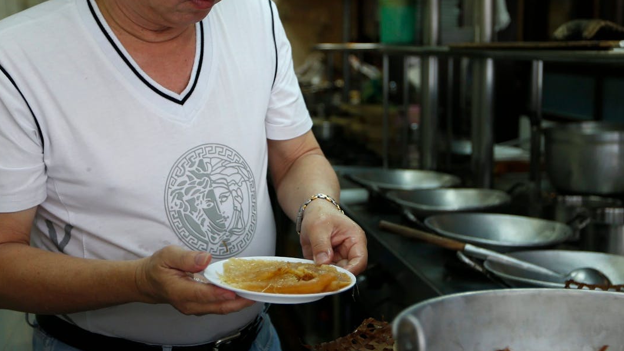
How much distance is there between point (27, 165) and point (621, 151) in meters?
1.82

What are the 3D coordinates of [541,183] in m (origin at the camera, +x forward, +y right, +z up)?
(3.00, 0.84, -0.03)

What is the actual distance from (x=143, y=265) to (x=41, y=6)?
1.80 ft

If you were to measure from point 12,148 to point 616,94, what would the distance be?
11.4 feet

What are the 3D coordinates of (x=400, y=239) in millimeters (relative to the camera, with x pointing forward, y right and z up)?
(2266, 244, -179)

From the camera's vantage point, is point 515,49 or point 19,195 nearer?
point 19,195

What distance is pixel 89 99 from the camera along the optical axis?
4.57ft

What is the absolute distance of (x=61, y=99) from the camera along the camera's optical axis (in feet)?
4.49

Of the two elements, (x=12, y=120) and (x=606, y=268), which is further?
(x=606, y=268)

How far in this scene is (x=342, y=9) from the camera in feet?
26.8

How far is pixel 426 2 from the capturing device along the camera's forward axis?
11.8 feet

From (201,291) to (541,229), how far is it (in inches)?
49.3

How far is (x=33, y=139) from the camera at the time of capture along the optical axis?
1357 mm

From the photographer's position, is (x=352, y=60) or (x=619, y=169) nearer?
(x=619, y=169)

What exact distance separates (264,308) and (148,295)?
0.41 metres

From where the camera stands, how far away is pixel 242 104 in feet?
5.08

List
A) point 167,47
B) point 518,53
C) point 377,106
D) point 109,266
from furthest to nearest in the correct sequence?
point 377,106, point 518,53, point 167,47, point 109,266

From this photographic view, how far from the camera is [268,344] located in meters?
1.66

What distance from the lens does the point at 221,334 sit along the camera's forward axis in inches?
59.4

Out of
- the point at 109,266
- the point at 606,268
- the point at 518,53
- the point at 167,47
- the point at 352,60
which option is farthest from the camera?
the point at 352,60

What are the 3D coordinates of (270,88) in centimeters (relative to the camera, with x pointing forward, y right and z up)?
(164, -8, 18)

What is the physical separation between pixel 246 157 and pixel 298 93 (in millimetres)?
260

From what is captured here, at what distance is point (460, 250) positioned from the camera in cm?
194
